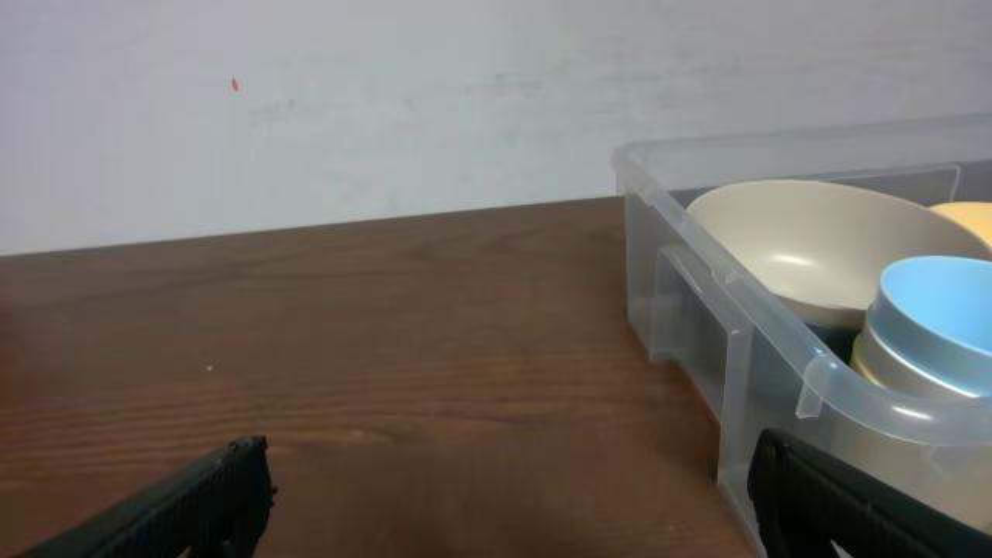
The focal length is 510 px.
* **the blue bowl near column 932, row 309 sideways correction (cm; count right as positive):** +18.7
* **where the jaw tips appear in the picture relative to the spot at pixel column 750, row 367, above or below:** below
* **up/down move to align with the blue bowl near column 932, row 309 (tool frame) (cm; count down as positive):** +3.3
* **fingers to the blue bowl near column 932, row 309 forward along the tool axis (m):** 0.117
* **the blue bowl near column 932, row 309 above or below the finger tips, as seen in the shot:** above
